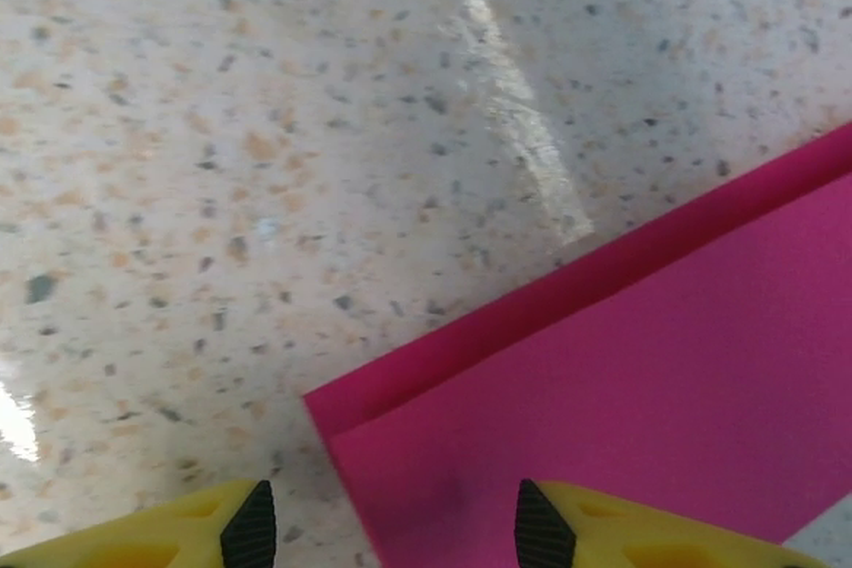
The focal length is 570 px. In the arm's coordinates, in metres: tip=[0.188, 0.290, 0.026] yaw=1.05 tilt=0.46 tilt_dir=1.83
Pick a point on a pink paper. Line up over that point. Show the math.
Pink paper: pixel (692, 396)
Going straight down, the gripper lands at: (370, 473)
Gap right in the picture ≈ 0.076 m
Gap up in the picture ≈ 0.006 m
Picture right, in the arm's axes = (cos(yaw), sin(yaw)) = (cos(1.05), sin(1.05)) = (0.498, 0.867)
Picture up, in the arm's axes = (-sin(yaw), cos(yaw)) = (-0.867, 0.498)
Move = gap right * picture right + gap up * picture up = 0.076 * (0.498, 0.867) + 0.006 * (-0.867, 0.498) = (0.033, 0.069) m
Target = tip + move = (0.188, 0.290) + (0.033, 0.069) = (0.221, 0.359) m
Length of the move = sqrt(0.033^2 + 0.069^2) = 0.076 m
Lined up before the move (within 0.02 m)? 0.076 >= 0.02, so no
